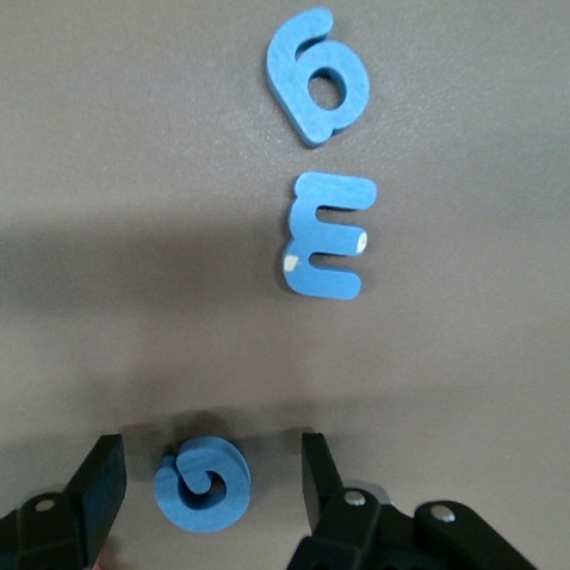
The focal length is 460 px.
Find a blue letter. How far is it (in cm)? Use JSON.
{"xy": [326, 59], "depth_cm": 12.7}
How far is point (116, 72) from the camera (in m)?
0.132
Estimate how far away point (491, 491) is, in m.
0.160
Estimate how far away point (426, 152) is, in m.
0.138
